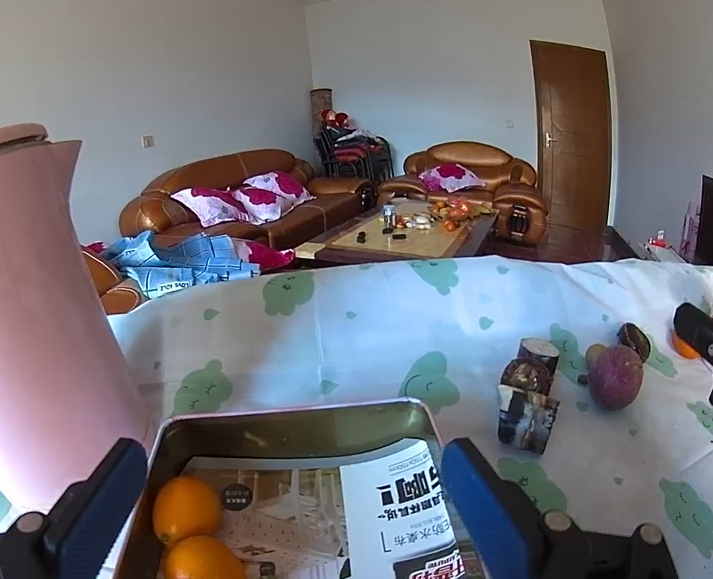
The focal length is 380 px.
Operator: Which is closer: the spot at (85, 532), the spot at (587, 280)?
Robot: The spot at (85, 532)
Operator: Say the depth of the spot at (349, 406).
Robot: 197 millimetres
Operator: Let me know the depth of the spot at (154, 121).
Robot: 2347 millimetres
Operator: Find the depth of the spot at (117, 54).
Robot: 1914 millimetres
